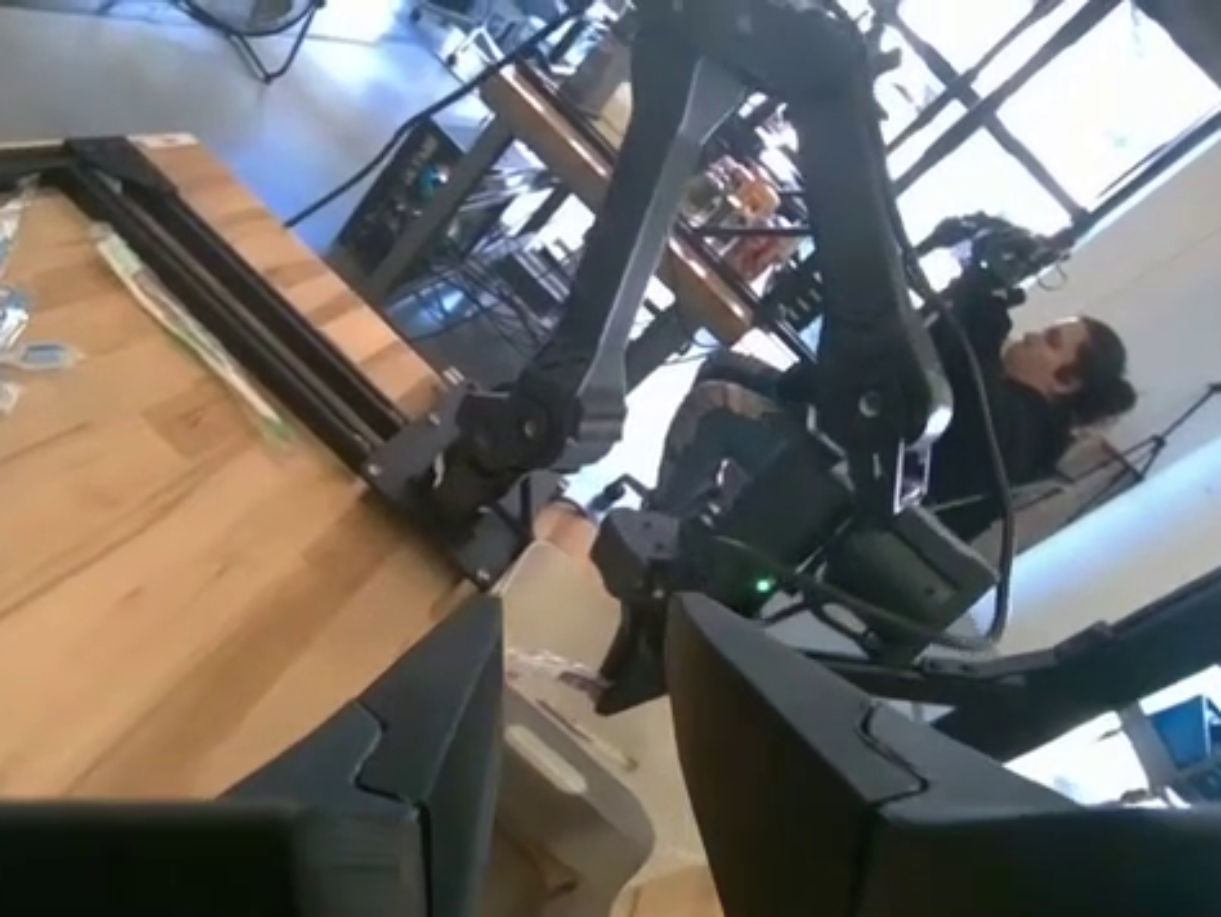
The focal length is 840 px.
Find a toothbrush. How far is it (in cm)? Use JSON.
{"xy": [114, 248], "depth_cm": 58.5}
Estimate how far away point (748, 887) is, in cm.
7.9
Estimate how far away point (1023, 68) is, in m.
3.222
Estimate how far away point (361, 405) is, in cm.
65.2
